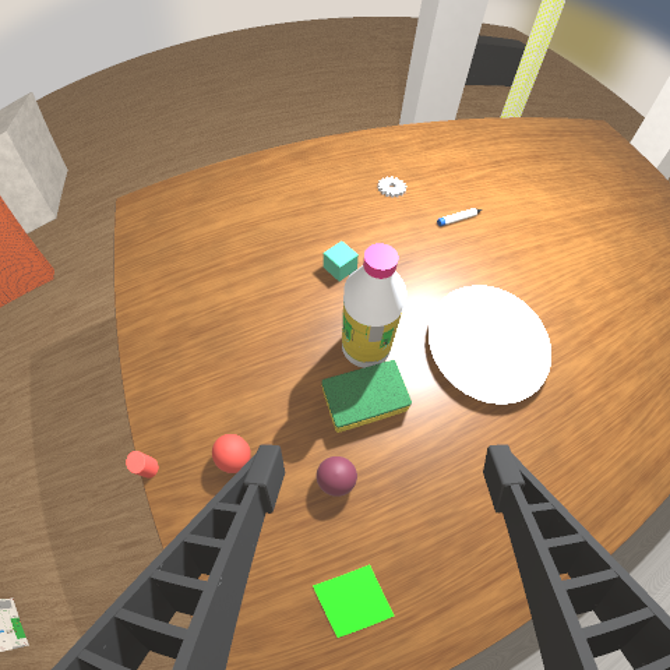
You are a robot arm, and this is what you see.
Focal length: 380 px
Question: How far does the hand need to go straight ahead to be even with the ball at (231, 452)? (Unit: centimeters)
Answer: Roughly 19.2 centimetres.

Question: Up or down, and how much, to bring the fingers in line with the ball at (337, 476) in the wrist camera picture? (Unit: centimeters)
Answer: The ball at (337, 476) is 17.9 centimetres down.

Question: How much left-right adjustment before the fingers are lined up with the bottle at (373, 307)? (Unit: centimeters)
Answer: Something like 1.0 centimetres left.

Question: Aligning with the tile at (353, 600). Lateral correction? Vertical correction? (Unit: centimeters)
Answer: About 3.4 centimetres left and 29.9 centimetres down.

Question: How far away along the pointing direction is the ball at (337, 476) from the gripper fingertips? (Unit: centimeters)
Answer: Roughly 18.8 centimetres.

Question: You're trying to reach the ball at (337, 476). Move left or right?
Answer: Left, no doubt.

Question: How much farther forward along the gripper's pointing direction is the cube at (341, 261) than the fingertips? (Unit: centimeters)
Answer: 40.0 centimetres forward.

